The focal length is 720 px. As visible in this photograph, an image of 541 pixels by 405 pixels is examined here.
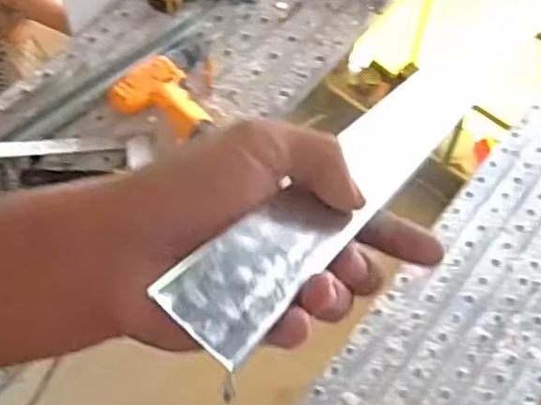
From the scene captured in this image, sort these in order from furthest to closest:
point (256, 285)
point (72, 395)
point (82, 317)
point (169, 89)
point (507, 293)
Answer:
point (72, 395), point (507, 293), point (169, 89), point (82, 317), point (256, 285)

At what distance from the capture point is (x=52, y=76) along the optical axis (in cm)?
129.7

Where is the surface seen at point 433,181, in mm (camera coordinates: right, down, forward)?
(606, -77, 2656)

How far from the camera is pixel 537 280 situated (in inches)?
62.34

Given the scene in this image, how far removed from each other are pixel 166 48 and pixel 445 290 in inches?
31.17

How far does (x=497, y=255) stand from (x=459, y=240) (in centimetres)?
9.0

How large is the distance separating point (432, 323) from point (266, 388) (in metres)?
1.162

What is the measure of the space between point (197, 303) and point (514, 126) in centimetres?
172.6

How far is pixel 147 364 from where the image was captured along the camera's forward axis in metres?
2.794

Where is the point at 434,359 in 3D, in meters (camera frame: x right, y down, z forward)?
(0.342, 0.328, 1.508)

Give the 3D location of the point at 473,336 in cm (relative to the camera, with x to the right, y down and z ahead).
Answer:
(43.3, 28.7, 153.1)

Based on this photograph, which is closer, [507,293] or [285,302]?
[285,302]

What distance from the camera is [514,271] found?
1.594 meters

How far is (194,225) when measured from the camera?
27.6 cm

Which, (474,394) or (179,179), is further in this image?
(474,394)

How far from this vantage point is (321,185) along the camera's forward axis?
0.301 m

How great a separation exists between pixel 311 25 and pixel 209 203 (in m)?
1.127

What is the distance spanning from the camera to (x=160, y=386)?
277.7 centimetres

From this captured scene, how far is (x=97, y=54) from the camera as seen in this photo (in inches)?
51.44

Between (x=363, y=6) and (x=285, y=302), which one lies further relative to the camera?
(x=363, y=6)

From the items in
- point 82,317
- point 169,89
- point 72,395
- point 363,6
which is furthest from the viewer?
point 72,395

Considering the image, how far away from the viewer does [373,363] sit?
1.501 meters

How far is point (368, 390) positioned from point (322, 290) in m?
1.272
